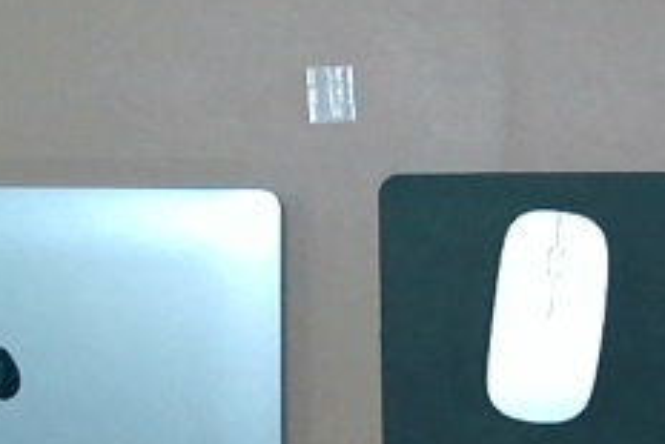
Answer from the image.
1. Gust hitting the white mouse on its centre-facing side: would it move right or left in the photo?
Right.
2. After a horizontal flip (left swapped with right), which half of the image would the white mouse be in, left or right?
Left.
